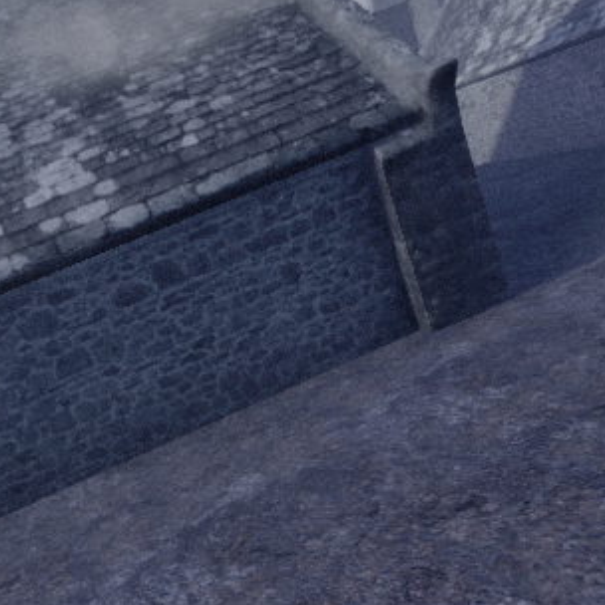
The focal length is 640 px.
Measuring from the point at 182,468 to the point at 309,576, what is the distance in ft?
10.2

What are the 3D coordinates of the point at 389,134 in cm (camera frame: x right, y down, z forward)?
(109, -217, 881)

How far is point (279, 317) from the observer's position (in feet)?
28.8

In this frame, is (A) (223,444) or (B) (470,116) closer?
(A) (223,444)

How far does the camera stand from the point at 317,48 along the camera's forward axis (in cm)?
976

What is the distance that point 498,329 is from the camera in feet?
27.8

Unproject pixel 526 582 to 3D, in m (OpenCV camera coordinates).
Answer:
(1.42, 1.81, 4.14)

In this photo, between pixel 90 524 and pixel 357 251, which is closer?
pixel 90 524

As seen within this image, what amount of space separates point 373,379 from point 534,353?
6.27 ft

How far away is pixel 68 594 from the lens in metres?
5.62

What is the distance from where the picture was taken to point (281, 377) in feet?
29.2

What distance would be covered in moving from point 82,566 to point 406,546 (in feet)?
11.0

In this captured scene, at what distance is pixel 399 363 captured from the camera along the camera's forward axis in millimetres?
8487

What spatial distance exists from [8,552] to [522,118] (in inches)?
774

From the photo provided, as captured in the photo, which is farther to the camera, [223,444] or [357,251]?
[357,251]

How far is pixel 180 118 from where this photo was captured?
9029mm

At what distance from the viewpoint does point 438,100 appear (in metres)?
8.71

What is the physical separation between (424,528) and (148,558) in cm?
265

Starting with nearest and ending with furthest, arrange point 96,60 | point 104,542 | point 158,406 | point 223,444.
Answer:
point 104,542 → point 223,444 → point 158,406 → point 96,60

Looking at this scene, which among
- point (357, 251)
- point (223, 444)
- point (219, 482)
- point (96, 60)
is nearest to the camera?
point (219, 482)

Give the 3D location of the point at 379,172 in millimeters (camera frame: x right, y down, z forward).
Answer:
(960, -1682, 8762)

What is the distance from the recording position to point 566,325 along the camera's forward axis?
789 cm

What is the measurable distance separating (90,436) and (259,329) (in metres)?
2.71
